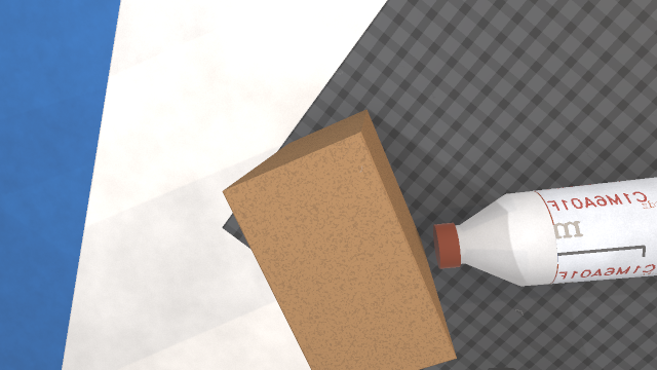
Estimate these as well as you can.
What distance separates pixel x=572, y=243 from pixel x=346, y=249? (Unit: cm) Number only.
15
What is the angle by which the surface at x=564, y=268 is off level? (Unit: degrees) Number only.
20
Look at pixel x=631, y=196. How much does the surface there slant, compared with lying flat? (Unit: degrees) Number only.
60
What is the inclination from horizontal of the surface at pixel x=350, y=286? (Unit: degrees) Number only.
0
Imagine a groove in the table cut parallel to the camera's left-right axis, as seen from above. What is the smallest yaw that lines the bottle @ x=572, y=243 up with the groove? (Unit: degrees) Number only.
8
